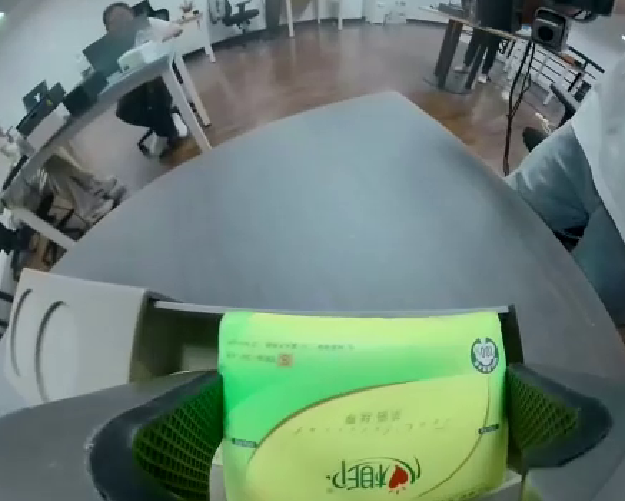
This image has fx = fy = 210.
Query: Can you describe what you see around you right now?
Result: A green and yellow pack is between two dark gripper fingers, in front of a grey tabletop. Beyond it is an office-like room with a brown floor, desks and chairs. A few people are around the room, including one seated at a desk on the left.
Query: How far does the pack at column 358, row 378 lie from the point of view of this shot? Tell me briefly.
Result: Roughly 7.3 centimetres.
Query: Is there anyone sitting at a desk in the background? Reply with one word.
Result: Yes
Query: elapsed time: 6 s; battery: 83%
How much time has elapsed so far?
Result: 6 seconds have elapsed.
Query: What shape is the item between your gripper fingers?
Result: It is roughly rectangular with soft edges.
